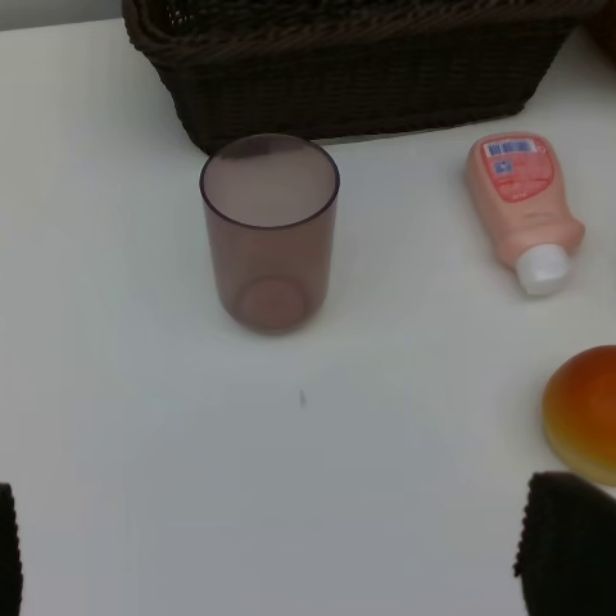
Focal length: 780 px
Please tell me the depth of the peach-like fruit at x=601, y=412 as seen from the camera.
35.0 cm.
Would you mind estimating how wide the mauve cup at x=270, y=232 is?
6.3 cm.
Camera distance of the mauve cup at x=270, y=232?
35.8 cm.
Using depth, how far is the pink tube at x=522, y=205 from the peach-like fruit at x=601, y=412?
14.1 cm.
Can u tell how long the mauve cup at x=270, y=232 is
10.7 cm.
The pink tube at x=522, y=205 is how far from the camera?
44.4 cm.
